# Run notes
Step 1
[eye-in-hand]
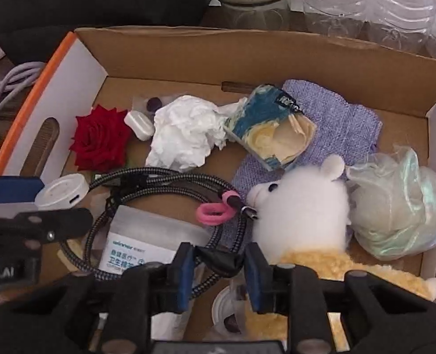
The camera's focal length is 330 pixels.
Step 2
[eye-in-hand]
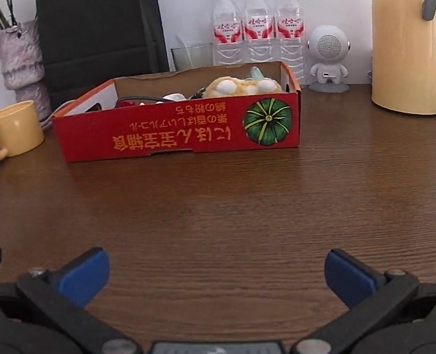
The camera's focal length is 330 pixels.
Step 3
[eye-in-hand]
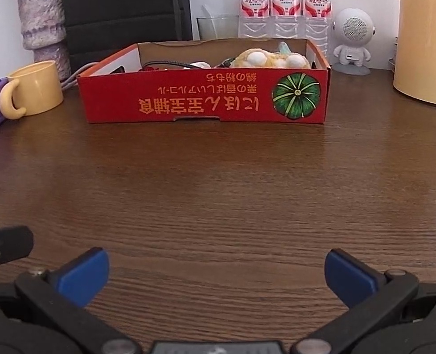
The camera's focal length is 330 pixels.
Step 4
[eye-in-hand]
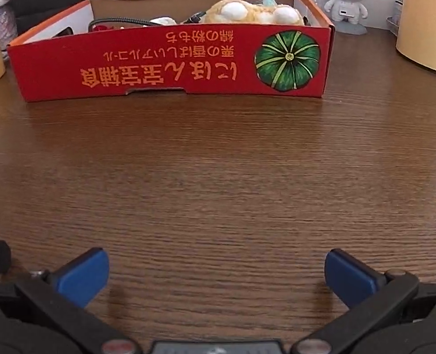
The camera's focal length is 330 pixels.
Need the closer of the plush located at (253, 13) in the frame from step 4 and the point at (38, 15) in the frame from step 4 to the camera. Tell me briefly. I'd say the plush located at (253, 13) in the frame from step 4.
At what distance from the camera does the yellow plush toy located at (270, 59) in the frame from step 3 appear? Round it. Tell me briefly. It's about 40 cm away.
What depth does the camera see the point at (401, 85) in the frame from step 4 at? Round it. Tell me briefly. Depth: 33 cm.
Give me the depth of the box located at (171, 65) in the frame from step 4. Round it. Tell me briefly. 29 cm, roughly.
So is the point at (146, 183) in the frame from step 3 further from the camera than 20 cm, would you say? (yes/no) yes
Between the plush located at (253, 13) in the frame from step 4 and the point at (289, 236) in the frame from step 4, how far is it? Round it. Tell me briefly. My estimate is 22 cm.
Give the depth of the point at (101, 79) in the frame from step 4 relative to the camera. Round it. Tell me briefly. About 30 cm from the camera.
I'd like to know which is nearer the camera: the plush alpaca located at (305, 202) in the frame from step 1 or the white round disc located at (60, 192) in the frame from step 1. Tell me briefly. The plush alpaca is closer to the camera.
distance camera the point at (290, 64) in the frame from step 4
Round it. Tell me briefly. 28 cm, roughly.
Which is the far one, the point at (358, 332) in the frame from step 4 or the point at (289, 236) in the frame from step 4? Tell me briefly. The point at (289, 236) in the frame from step 4, it's more distant.
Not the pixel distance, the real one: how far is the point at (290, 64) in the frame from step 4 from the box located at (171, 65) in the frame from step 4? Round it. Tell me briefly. They're about 11 cm apart.
